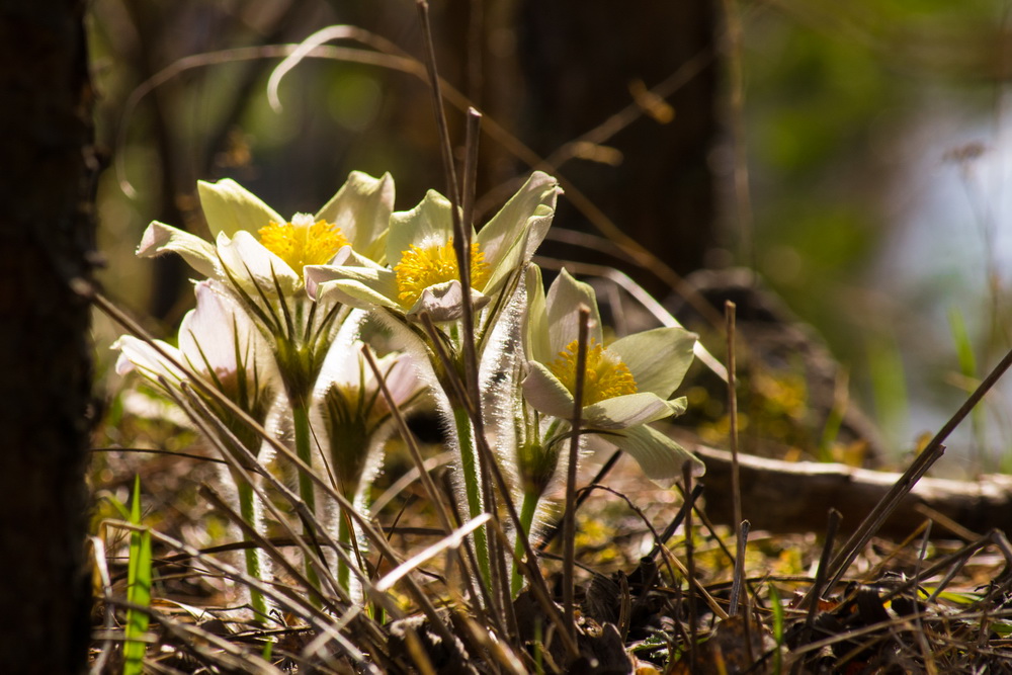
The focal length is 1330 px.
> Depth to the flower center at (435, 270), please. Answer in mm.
approx. 296 millimetres
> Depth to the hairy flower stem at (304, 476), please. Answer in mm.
approx. 307 millimetres
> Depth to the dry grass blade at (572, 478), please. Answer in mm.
approx. 268 millimetres
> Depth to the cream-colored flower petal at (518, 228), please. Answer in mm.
approx. 296 millimetres
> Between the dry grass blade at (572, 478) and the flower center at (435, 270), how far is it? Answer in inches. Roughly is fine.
approx. 2 inches
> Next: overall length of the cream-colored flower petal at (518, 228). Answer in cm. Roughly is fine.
approx. 3 centimetres
